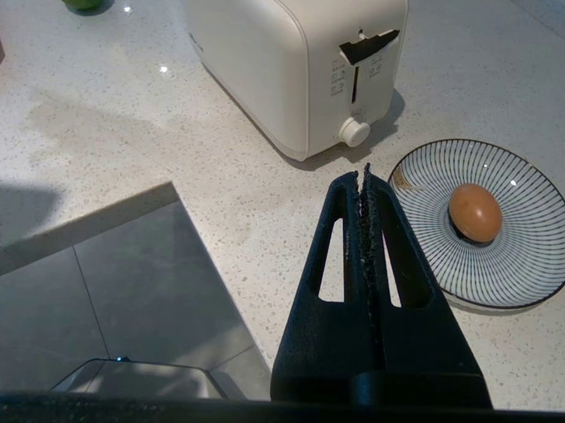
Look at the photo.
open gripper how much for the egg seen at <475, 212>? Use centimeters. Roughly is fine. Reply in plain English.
Edge to edge, the egg seen at <475, 212> spans 4 centimeters.

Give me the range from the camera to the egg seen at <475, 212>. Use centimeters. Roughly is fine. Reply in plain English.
The z-distance from the camera to the egg seen at <475, 212> is 36 centimeters.

